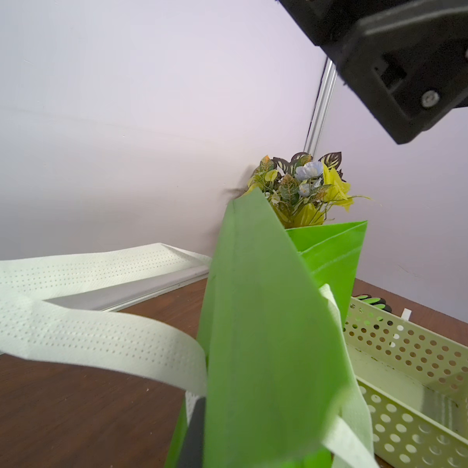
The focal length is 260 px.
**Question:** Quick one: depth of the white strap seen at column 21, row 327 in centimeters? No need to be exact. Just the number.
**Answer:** 10

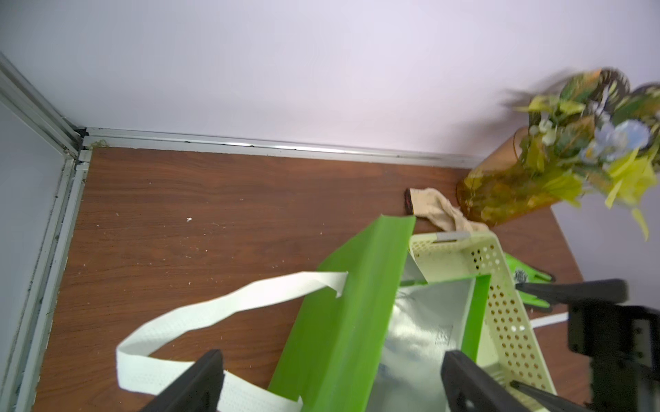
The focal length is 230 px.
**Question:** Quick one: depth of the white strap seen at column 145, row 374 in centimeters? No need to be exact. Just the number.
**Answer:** 15

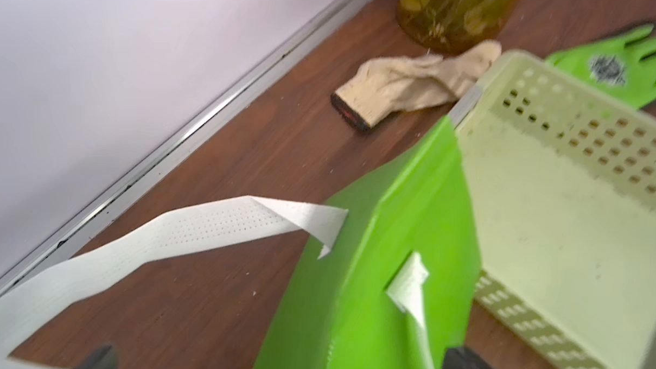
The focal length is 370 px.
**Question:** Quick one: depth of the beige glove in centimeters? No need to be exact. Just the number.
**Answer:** 45

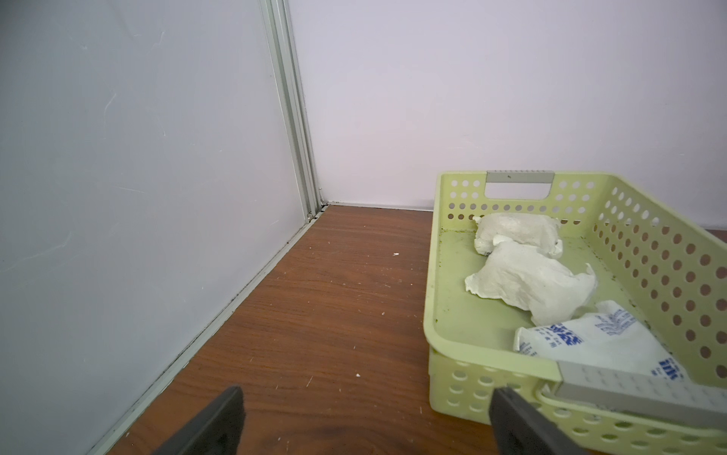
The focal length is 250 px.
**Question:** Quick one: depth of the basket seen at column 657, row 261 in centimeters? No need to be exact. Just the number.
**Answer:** 24

